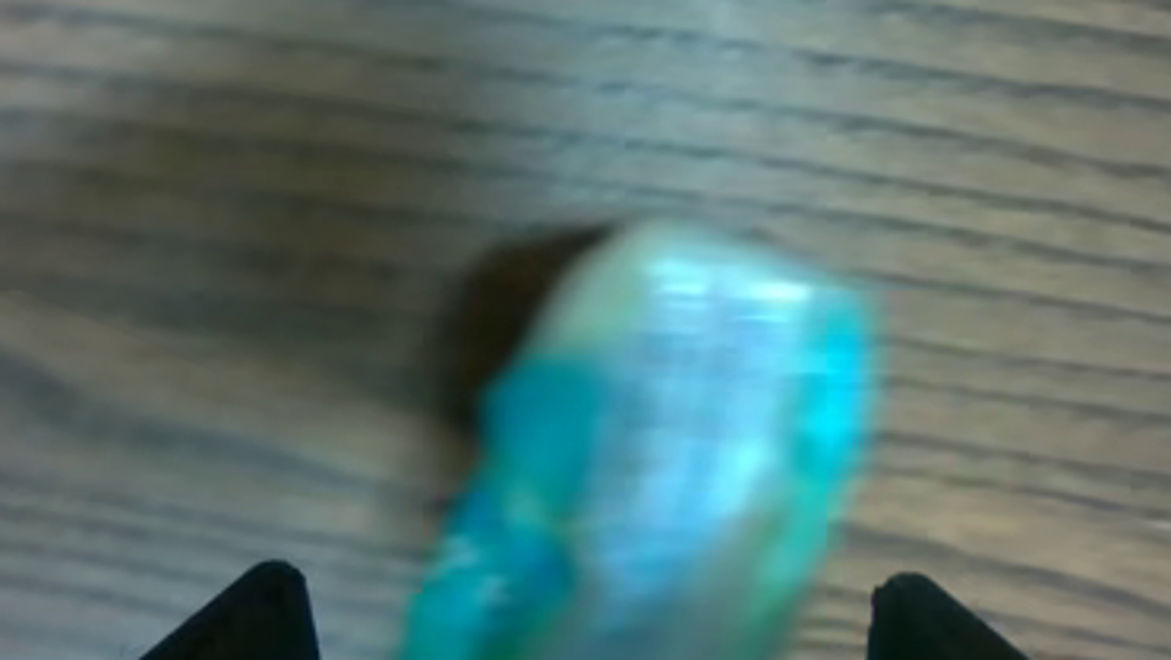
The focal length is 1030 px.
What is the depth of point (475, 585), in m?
0.130
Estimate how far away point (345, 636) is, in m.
0.138
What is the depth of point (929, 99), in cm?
14.7
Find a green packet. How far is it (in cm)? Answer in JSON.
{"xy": [677, 405], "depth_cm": 12.7}
